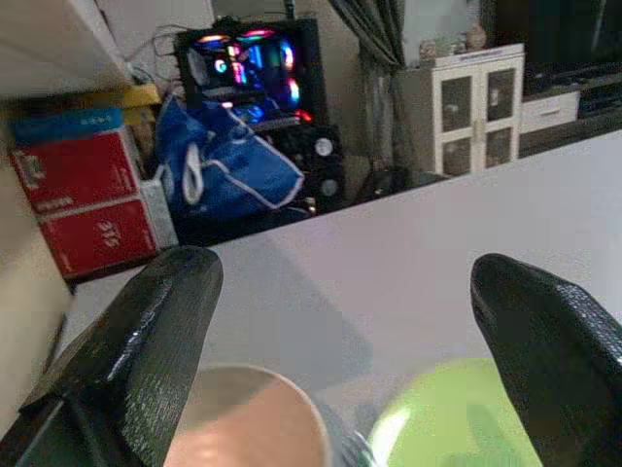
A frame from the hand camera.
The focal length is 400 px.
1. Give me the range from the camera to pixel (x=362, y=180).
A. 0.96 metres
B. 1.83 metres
A.
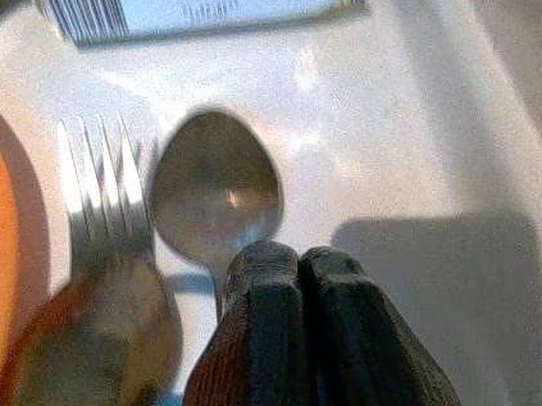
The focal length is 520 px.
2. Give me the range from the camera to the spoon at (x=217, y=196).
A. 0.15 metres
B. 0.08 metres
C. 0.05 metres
A.
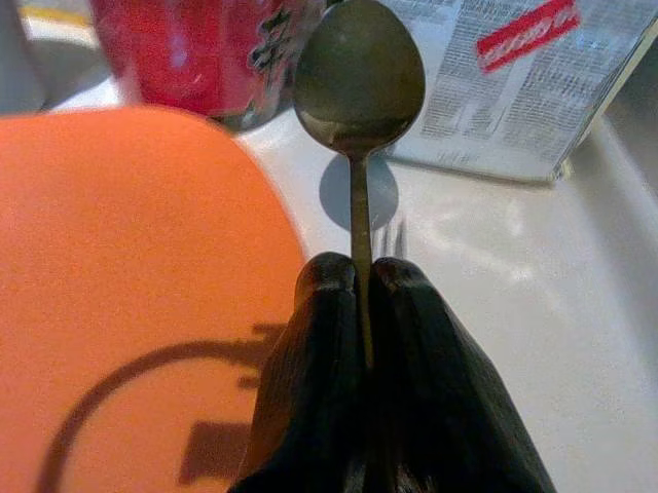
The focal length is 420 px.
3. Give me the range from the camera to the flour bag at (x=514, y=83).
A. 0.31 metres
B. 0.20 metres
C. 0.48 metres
B.
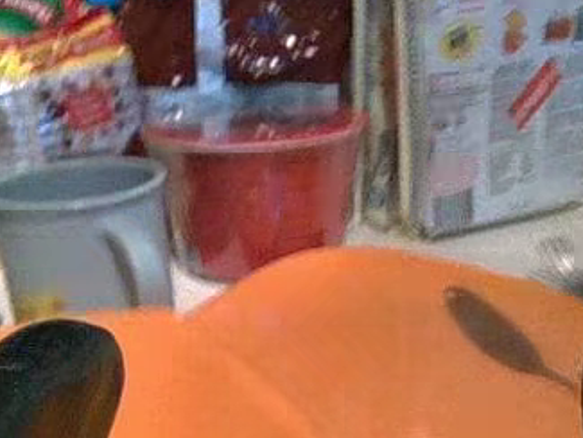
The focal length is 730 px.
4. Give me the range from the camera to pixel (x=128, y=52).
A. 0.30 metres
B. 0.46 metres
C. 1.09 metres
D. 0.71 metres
B.
